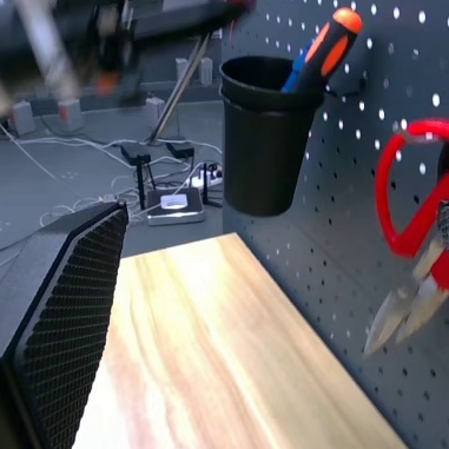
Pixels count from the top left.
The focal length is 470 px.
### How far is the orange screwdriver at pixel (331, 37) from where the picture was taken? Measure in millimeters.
The camera is 319 mm from the orange screwdriver at pixel (331, 37).

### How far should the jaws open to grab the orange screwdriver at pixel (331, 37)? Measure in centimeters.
Around 2.4 cm across.

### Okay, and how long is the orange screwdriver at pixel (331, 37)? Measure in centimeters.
It comes to about 6.5 cm.

